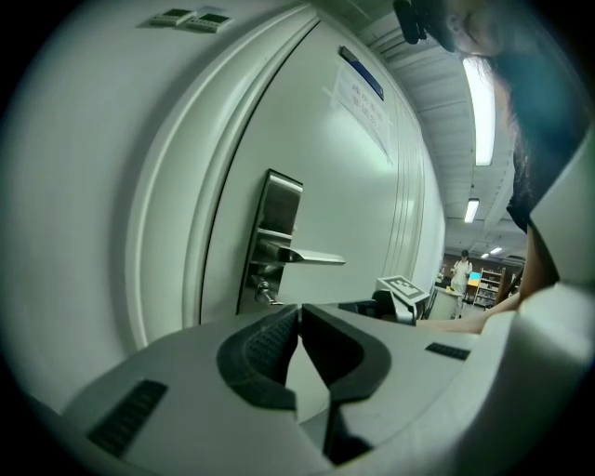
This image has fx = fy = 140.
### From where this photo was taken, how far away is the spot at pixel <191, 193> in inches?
6.3 inches

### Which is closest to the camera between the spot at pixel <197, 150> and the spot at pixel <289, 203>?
the spot at pixel <197, 150>

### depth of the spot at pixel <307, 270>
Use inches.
11.3 inches

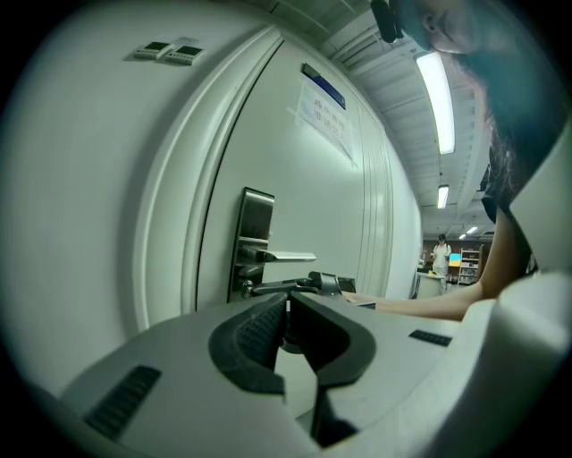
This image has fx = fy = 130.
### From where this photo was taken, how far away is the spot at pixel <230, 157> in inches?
9.6 inches

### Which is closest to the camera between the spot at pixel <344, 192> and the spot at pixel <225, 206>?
the spot at pixel <225, 206>

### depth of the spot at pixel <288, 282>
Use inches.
8.9 inches

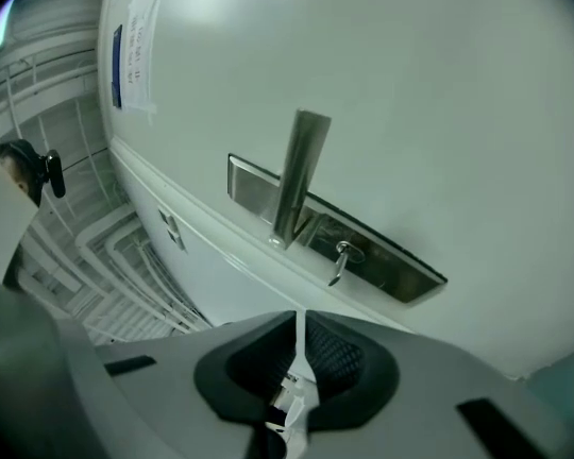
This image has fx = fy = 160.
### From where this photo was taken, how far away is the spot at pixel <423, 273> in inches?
5.6 inches

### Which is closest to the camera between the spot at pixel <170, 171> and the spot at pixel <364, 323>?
the spot at pixel <364, 323>

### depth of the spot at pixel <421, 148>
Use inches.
3.8 inches

